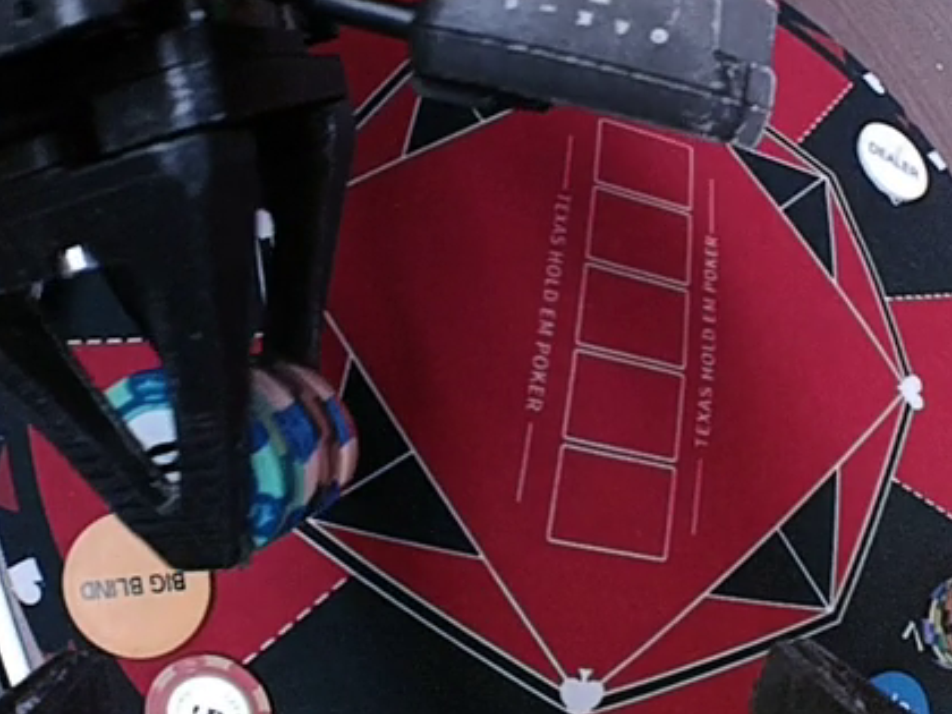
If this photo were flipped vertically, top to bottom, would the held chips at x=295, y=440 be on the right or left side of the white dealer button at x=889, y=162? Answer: Left
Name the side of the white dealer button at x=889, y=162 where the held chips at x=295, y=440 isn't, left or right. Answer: Right
